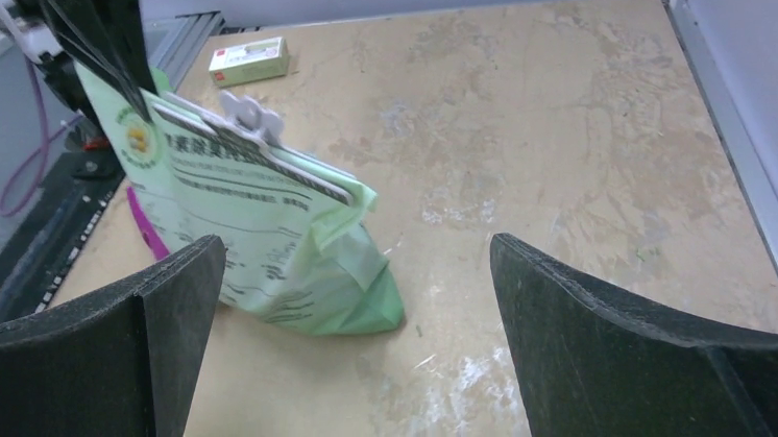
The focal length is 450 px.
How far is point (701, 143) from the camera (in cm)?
45.5
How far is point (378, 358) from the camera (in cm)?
39.2
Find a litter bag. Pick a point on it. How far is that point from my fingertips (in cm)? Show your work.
Where the fingertips would meet: pixel (356, 240), depth ≈ 15.0 cm
Litter bag: pixel (227, 186), depth ≈ 30.5 cm
Ahead = object depth − fingertip depth = 30.5 − 15.0 = 15.5 cm
Right of the fingertips ≈ -8.8 cm
Down from the fingertips ≈ -2.1 cm
Distance = √(ahead² + right² + down²) = √(15.5² + (-8.8)² + (-2.1)²) = 17.9 cm
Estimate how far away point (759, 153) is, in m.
0.430
